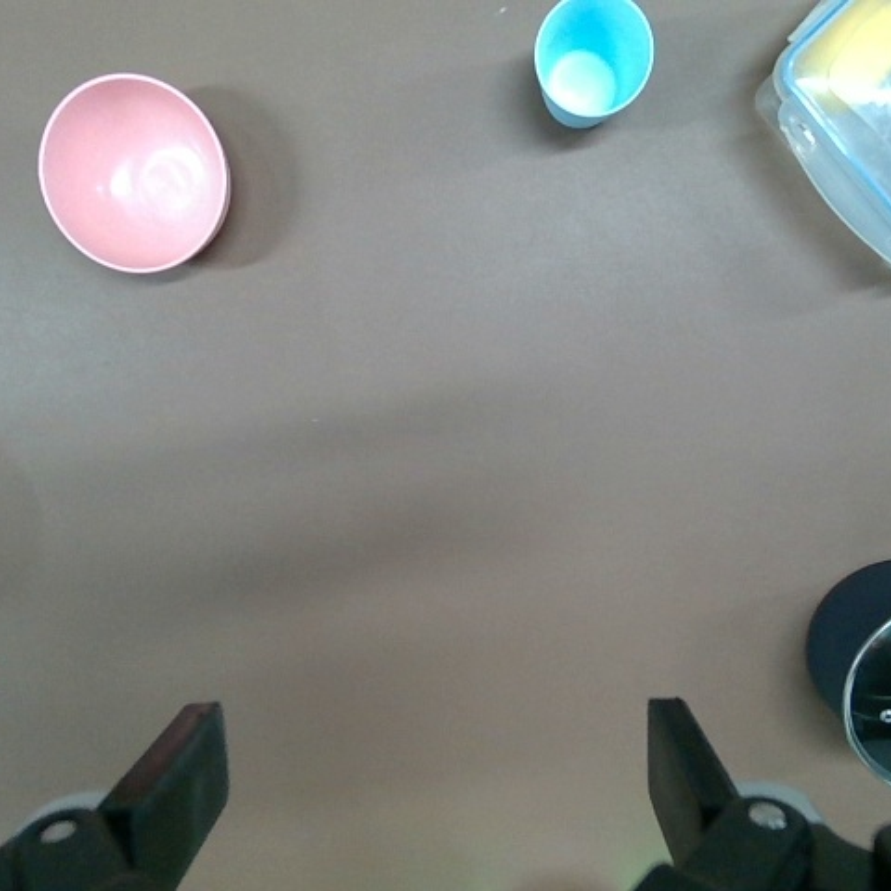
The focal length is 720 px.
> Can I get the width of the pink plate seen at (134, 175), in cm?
Maybe 13.1cm.
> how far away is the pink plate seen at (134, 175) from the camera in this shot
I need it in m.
The depth is 0.547m.
